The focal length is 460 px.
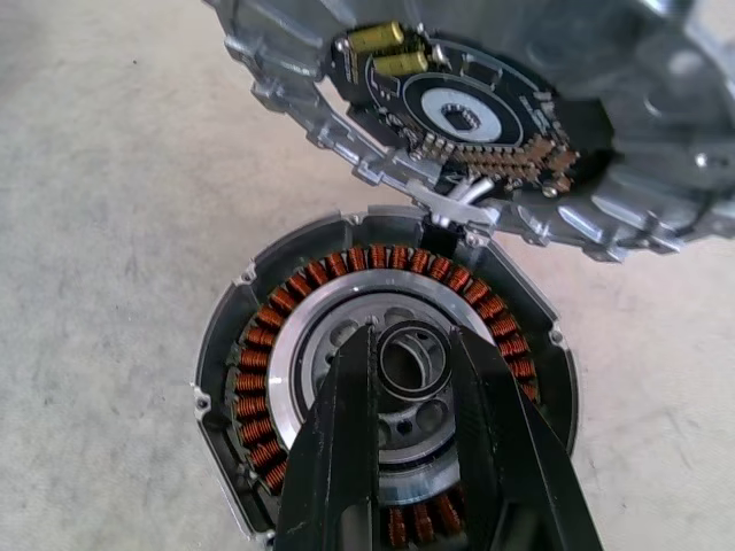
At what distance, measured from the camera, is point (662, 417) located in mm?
119

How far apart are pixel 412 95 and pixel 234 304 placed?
62mm

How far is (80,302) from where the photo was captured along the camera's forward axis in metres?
0.133

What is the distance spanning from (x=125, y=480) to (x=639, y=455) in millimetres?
129

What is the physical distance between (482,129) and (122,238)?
0.119 metres

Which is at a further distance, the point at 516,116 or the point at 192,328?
the point at 192,328

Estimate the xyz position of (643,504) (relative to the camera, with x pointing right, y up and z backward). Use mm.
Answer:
(68, -57, -110)

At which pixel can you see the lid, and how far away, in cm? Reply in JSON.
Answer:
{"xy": [482, 114], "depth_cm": 7.0}

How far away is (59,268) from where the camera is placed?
0.138m

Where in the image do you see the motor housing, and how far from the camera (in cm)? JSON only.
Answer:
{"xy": [386, 379], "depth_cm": 9.3}

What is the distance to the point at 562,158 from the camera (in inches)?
2.76

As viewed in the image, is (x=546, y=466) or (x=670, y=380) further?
(x=670, y=380)

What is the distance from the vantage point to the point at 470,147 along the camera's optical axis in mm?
81

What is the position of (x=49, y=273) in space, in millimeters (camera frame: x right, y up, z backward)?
(-95, -1, -137)

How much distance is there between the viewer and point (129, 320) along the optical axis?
131 mm

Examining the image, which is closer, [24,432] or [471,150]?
[471,150]

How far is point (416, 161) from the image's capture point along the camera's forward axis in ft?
0.313

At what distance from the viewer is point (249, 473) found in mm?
94

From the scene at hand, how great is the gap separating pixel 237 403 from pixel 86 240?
0.083 m
